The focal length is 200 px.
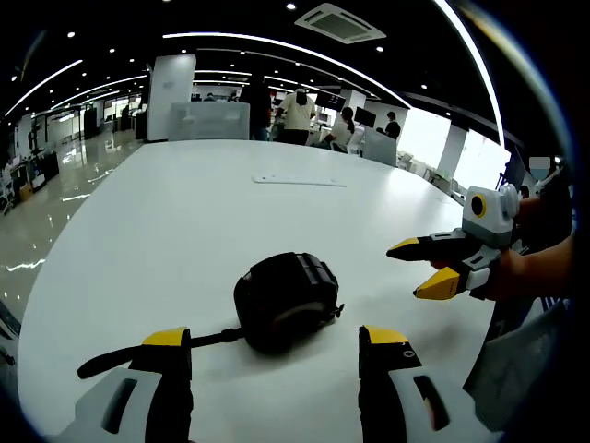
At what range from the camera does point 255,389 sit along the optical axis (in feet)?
0.42

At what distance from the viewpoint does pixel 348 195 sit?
53.0 centimetres

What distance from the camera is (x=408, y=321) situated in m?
0.21

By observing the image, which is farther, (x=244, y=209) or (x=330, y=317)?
(x=244, y=209)

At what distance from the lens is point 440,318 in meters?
0.21

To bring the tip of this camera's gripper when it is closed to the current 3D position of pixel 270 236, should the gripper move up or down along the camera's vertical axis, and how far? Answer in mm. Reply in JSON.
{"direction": "up", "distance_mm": 55}

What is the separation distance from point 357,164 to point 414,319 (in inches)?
36.97

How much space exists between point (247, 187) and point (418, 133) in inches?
270.17

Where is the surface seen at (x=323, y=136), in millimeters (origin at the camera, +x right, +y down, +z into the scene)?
(752, -1925, 3434)

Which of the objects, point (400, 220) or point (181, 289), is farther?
point (400, 220)

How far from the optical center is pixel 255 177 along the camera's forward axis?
1.635ft

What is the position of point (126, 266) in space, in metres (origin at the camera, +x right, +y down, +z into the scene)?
(-0.210, 0.042, 0.194)

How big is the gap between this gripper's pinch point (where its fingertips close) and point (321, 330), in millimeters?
93

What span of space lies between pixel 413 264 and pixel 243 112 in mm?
1082

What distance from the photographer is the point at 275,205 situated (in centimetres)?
39.4

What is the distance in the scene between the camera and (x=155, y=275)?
0.20 meters

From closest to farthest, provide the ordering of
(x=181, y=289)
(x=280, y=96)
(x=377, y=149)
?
(x=181, y=289) → (x=377, y=149) → (x=280, y=96)

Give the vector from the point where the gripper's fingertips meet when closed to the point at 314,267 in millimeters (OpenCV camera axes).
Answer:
(20, -33, 33)

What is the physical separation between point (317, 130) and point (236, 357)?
4.24m

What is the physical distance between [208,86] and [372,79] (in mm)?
5256

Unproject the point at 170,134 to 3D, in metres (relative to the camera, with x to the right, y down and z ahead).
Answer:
(-0.611, -0.533, 0.810)

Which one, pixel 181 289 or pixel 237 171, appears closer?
pixel 181 289

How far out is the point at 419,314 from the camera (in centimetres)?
21.8

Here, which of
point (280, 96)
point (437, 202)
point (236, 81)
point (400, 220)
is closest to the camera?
point (400, 220)

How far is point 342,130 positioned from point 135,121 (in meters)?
5.24

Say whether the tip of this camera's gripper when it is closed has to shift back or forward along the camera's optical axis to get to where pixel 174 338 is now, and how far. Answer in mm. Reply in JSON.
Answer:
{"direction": "back", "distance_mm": 37}

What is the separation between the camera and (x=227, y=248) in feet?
0.87
